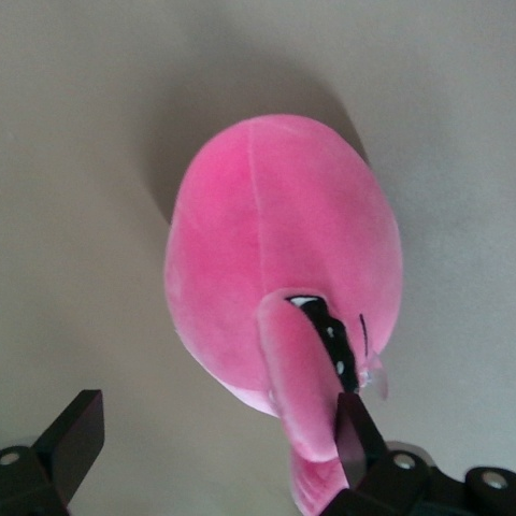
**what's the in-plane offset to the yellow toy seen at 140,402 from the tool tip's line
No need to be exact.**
I don't see a yellow toy.

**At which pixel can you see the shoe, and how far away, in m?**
I can't find the shoe in this picture.

**How far is the fingertip position from the pink toy seen at 281,270? No need to be exact.**
I estimate 0.07 m.

